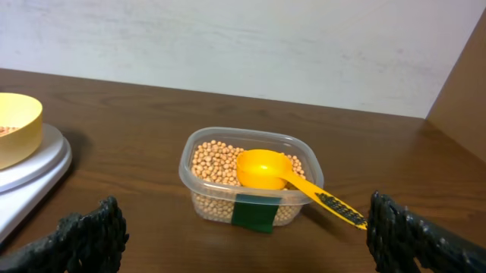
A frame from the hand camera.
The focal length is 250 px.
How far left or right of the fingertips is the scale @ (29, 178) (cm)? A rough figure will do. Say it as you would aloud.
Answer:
twenty-three centimetres to the left
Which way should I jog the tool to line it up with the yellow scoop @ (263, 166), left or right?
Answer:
right
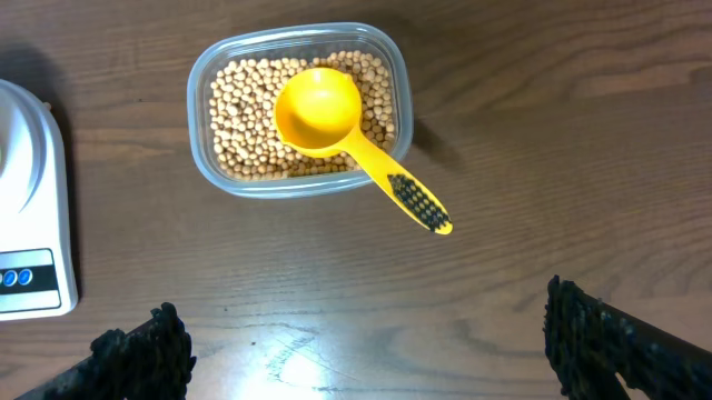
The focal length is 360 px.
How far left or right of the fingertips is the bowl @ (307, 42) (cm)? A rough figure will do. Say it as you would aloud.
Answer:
three centimetres to the left
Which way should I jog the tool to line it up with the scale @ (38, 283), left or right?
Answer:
left
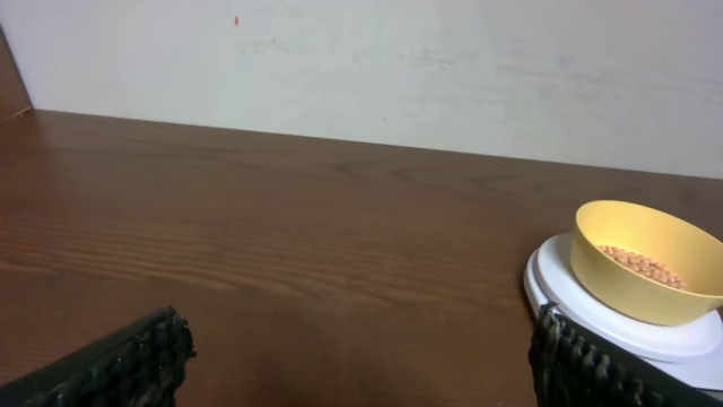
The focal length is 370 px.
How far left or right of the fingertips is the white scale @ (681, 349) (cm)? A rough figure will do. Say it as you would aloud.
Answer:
twenty-three centimetres to the right
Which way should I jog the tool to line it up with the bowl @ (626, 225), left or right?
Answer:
right
